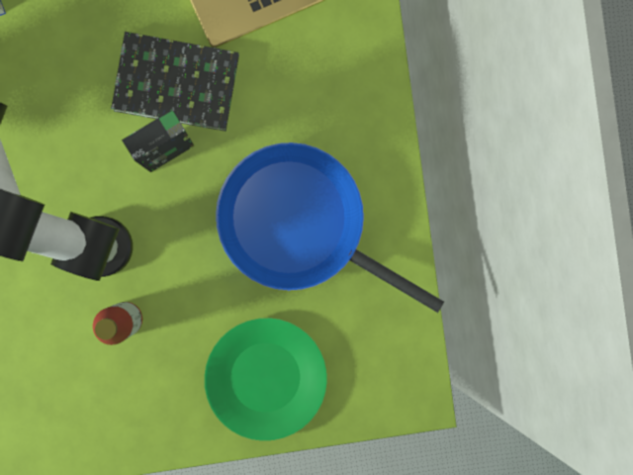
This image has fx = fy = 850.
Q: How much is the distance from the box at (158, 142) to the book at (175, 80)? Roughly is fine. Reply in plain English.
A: approx 0.2 m
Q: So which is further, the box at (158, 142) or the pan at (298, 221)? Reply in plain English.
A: That would be the pan.
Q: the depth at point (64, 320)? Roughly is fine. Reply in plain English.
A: Maybe 1.4 m.
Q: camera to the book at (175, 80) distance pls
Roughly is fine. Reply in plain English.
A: It's roughly 1.4 m from the lens.
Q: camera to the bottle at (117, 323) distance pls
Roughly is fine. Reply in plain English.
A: Somewhere near 1.3 m.
